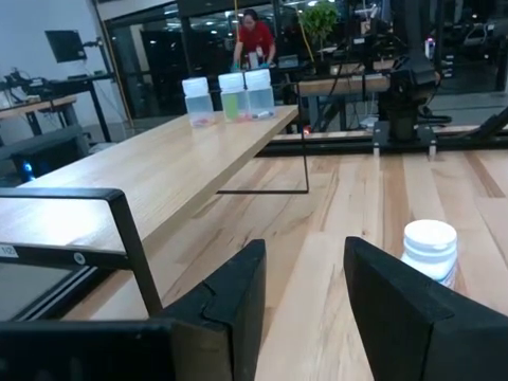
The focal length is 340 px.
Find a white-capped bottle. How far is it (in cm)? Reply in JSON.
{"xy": [428, 251], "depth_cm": 27.1}
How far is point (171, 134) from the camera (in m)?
0.44
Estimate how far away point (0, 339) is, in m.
0.04
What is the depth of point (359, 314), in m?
0.09
